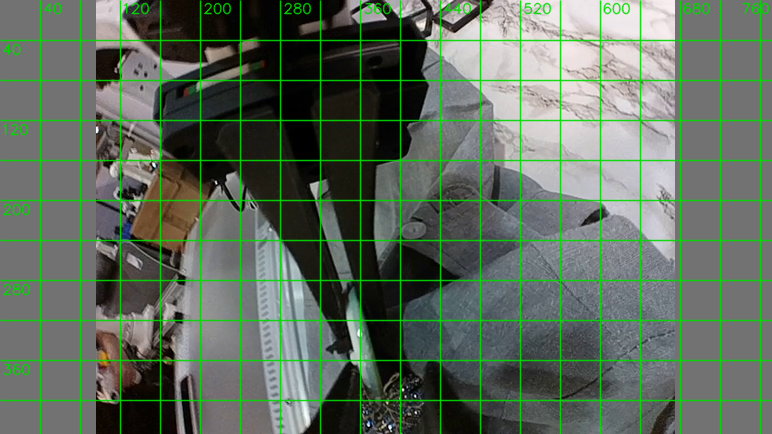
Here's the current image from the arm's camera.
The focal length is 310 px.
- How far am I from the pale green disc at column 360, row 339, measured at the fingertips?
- 2.1 centimeters.
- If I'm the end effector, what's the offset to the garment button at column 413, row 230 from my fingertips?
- 1.1 centimeters right, 2.4 centimeters up, 5.8 centimeters forward.
